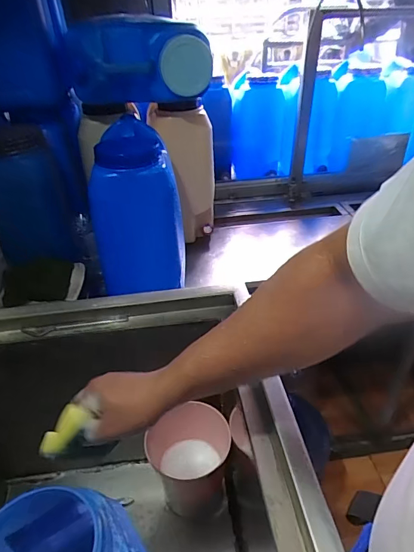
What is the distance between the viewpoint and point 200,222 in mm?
1288

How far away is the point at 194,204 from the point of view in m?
1.230

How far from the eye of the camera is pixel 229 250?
1.283 m

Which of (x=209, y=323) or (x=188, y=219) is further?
(x=188, y=219)

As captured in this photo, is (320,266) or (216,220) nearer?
(320,266)

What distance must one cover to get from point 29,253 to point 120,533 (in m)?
0.694

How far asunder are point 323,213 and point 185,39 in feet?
2.677

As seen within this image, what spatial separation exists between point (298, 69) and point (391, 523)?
1718 millimetres

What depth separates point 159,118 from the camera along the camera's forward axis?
108.8 cm

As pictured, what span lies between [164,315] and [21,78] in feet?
2.459

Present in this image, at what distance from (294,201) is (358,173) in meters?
0.314

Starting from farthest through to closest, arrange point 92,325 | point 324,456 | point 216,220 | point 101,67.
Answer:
point 216,220
point 324,456
point 101,67
point 92,325

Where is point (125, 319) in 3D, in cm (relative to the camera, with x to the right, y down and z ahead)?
(-13.5, 7.2, 65.2)

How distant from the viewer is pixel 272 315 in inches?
14.20

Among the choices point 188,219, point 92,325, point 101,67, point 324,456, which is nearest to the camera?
point 92,325

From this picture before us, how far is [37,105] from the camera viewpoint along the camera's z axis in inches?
41.23

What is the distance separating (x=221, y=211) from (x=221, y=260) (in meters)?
0.338

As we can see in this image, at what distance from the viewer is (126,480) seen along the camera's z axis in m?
0.813

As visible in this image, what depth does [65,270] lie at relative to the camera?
0.902 metres

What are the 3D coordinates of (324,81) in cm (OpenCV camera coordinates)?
(43.5, -72.1, 146.0)

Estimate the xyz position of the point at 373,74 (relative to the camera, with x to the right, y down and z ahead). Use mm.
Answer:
(697, -847, 1649)

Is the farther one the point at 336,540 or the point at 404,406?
the point at 404,406

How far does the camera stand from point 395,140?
1.626 metres
